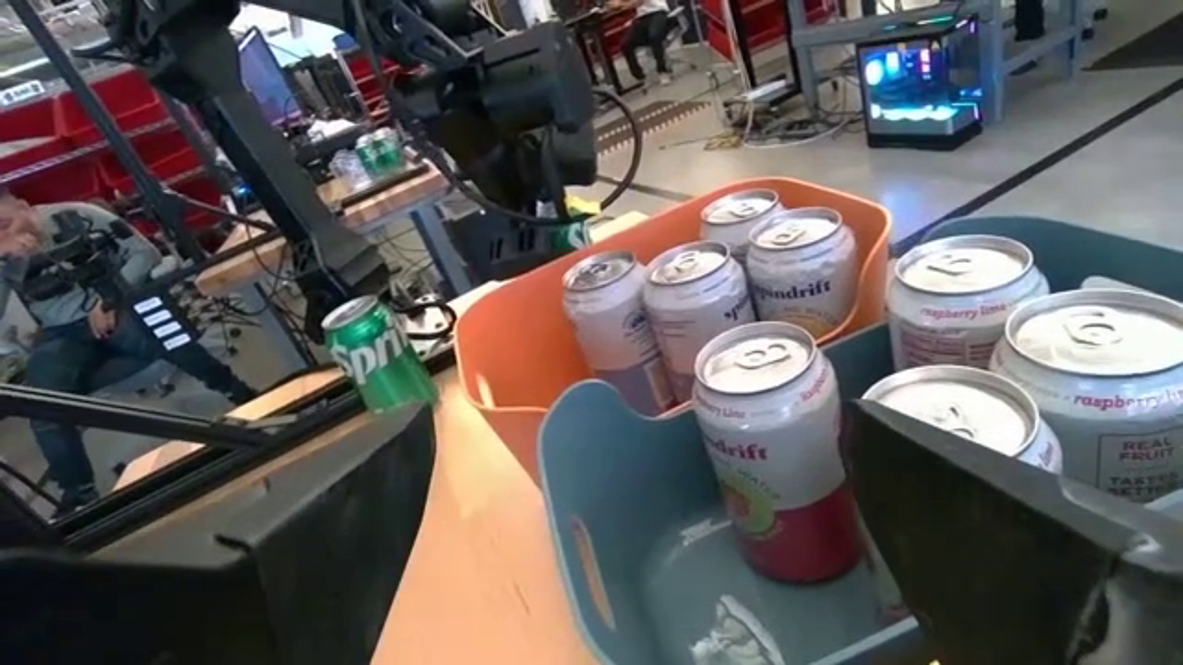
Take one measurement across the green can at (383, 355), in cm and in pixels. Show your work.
Real size ≈ 6.0 cm
Endpoints: (348, 376), (407, 342)
Size in the image = sqrt((407 - 348)^2 + (376 - 342)^2) = 68 px
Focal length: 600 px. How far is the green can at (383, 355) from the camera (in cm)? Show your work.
Distance = focal length * real size / size in the image = 600 * 6.0 / 68 = 52.9 cm
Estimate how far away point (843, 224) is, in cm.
36.4
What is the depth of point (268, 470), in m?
0.607
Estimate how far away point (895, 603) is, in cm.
23.7
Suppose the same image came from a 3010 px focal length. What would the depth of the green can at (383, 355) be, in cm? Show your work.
Distance = focal length * real size / size in the image = 3010 * 6.0 / 68 = 265.6 cm
